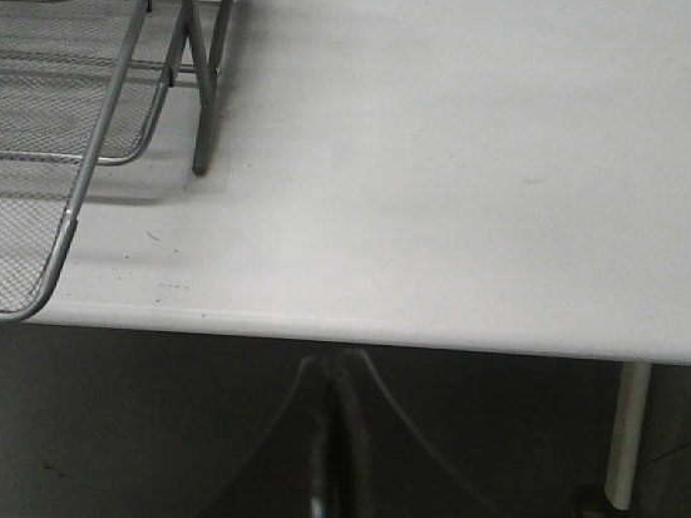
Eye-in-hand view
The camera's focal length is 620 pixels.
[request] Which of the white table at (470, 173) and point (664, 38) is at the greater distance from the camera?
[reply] point (664, 38)
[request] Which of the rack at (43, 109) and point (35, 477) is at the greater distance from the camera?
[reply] point (35, 477)
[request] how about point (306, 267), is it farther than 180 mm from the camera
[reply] Yep
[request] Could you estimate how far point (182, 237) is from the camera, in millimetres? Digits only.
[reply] 422
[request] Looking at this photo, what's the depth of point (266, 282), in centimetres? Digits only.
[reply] 41
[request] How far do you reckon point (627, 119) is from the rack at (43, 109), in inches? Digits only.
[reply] 17
